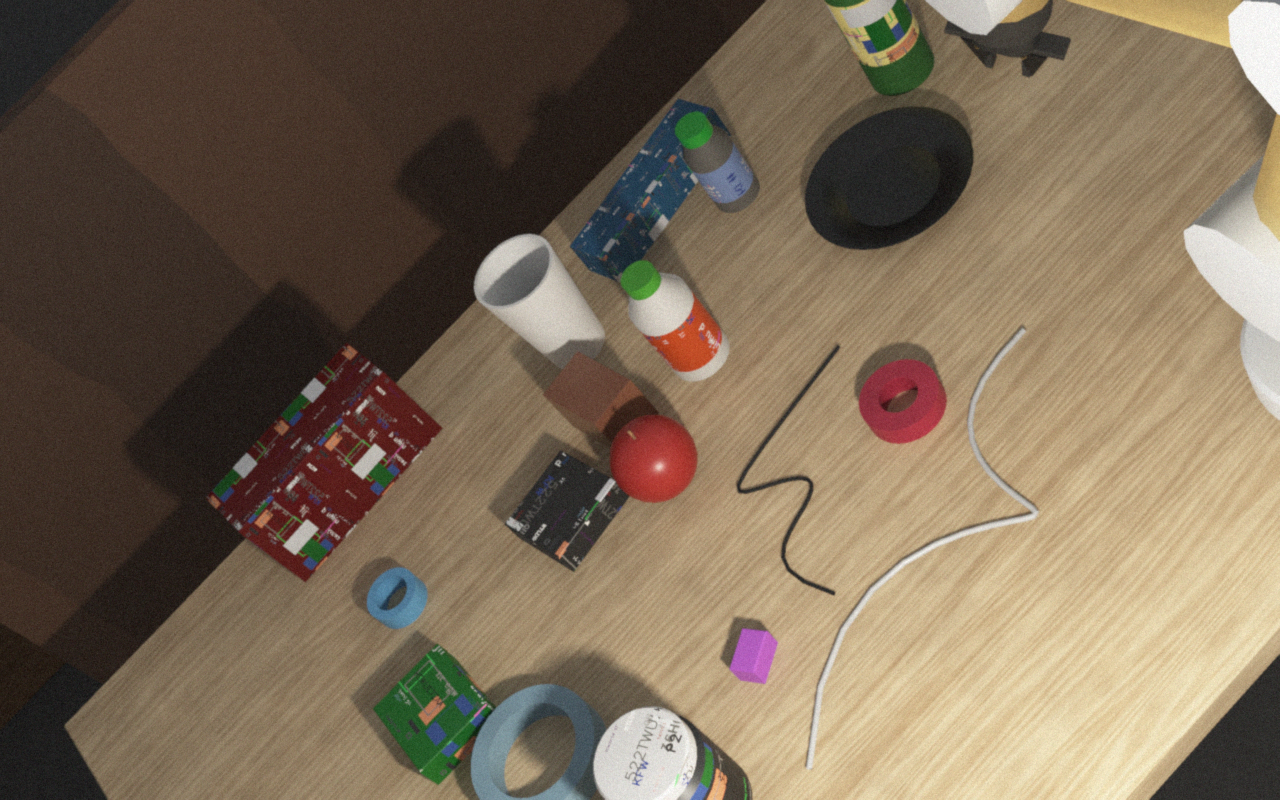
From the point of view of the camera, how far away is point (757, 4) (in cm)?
199.8

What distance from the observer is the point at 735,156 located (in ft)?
5.112

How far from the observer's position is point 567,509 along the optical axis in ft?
4.809

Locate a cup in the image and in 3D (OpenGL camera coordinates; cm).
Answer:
(547, 308), at (-7.8, 7.7, -151.0)

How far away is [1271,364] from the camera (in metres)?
1.227

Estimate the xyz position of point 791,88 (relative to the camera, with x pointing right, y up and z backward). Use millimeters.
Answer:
(138, 285, -1646)

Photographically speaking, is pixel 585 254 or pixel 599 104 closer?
pixel 585 254

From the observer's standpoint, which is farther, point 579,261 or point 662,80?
point 662,80

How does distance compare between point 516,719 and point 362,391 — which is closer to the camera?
point 516,719

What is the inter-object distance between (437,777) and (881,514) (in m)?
0.402

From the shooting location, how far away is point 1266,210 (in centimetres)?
106.7

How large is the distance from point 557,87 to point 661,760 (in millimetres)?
899

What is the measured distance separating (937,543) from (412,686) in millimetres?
437

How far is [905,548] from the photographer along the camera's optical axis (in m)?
1.328

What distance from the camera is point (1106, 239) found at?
1.391 metres

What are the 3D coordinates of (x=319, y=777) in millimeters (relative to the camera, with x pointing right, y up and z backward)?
(-262, -309, -1473)

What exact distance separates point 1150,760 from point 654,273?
536mm

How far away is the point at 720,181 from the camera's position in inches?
61.48
